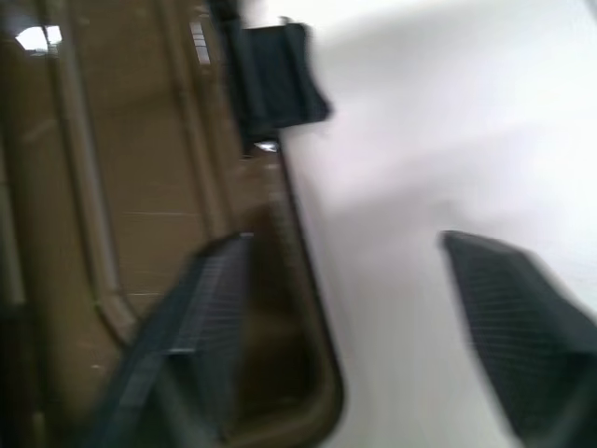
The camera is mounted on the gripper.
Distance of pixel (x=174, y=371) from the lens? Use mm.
Approx. 59 millimeters
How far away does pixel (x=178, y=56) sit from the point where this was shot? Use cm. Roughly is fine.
Approx. 12 centimeters
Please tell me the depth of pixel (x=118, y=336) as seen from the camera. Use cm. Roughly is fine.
Approx. 10 centimeters
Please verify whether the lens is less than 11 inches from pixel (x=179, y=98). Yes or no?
Yes
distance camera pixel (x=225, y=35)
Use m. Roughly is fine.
Approx. 0.11 meters
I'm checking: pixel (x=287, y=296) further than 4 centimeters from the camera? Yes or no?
Yes
